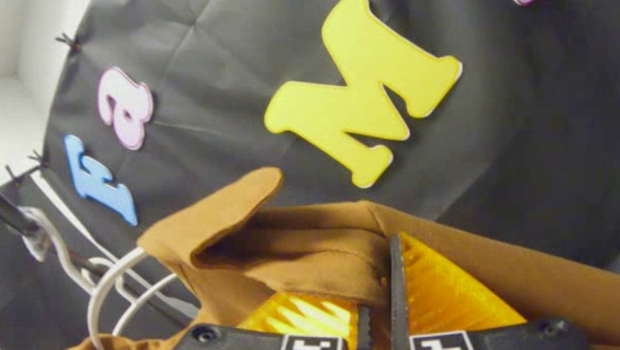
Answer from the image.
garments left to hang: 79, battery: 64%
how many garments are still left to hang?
there are 79 garments left to hang.

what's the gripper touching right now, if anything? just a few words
a piece of brown fabric

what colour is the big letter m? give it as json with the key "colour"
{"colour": "yellow"}

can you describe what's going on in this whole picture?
a gripper with orange-yellow fingers is up against a brown piece of clothing, with white hanger-like loops off to the left. behind it is a black sheet decorated with colourful letters, including a blue f, a pink a and a yellow m.

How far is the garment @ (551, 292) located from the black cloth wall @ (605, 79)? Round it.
Approximately 70 centimetres

